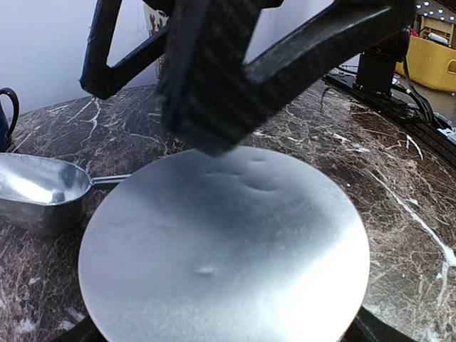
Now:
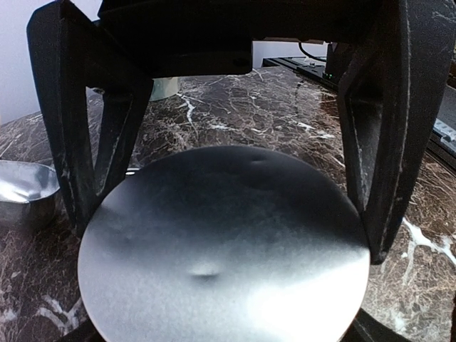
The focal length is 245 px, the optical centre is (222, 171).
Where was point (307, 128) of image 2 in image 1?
[343, 140]
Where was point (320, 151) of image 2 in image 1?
[357, 165]
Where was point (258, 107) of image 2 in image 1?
[292, 114]
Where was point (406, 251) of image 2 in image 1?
[440, 272]
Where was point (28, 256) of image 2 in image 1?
[49, 261]
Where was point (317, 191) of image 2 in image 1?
moved
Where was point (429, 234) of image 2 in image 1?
out of view
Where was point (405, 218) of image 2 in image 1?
[438, 238]
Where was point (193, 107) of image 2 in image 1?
hidden
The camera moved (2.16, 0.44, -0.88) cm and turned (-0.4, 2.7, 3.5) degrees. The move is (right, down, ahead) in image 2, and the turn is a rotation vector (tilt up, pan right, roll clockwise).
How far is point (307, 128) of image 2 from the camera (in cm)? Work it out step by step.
Same point in image 1: (343, 140)
Lens distortion: too large to triangulate
Estimated depth ≈ 24.3 cm
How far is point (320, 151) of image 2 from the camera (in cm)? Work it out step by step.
Same point in image 1: (357, 165)
Lens distortion: too large to triangulate
Estimated depth ≈ 21.0 cm
